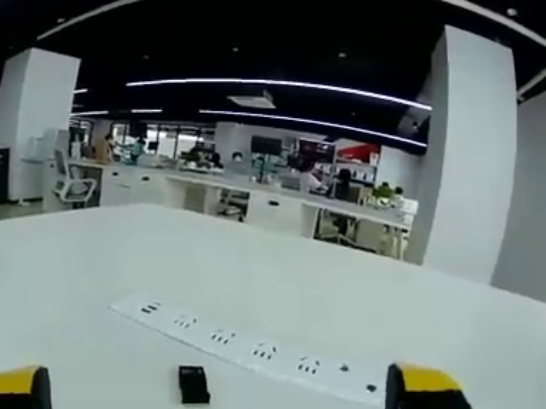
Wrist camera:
Prompt: From the camera, how far is the spot at <235, 77>, in mm? Leave out the unit.
Response: 4518

Prompt: distance from camera to the spot at <414, 168>, in mm? Leave out the unit.
Response: 5114

Prompt: If you measured from the camera, would the spot at <347, 318> or the spot at <9, 335> be closer?
Response: spot at <9, 335>

